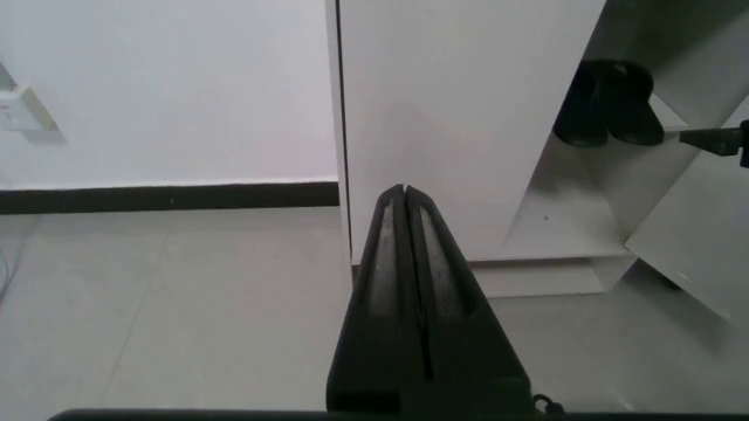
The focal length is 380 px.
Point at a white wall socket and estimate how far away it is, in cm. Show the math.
Location: (25, 116)
Opposite edges: (27, 87), (27, 130)
Size in the image = 130 − 87 = 43 px
Real size ≈ 5.7 cm
Distance = focal length × real size / size in the image = 380 × 5.7 / 43 = 50.4 cm
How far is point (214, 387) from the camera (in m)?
0.459
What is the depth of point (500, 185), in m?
0.374
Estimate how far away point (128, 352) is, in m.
0.485
